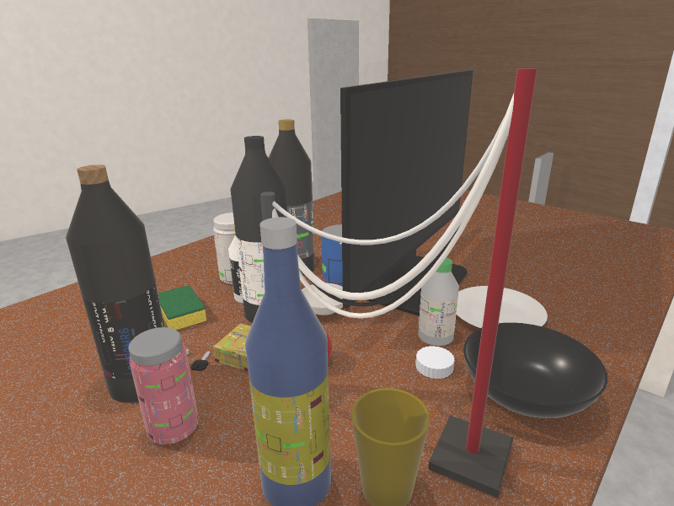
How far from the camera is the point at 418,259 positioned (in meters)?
0.997

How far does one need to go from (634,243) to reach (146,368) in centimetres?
110.1

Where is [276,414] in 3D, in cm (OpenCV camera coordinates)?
(-5.5, 14.7, 41.4)

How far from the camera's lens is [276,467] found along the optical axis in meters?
0.444

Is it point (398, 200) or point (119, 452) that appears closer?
point (119, 452)

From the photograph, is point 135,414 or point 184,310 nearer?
point 135,414

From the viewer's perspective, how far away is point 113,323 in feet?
1.852

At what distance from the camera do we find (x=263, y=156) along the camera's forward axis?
700mm

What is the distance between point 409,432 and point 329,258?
44.3 centimetres

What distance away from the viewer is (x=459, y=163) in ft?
3.296

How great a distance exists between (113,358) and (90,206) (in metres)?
0.200

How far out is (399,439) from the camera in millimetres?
493

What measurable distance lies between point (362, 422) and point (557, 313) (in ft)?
1.627

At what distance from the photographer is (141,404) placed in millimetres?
526

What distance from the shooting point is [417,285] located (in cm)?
47.3

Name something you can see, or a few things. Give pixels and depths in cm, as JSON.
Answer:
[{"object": "key", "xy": [200, 363], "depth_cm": 68.7}, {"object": "bottle", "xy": [439, 306], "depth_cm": 69.4}, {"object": "sponge", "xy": [181, 308], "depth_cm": 78.3}]

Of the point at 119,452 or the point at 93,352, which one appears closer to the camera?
the point at 119,452

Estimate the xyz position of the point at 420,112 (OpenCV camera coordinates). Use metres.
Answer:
(0.142, -0.237, 0.769)
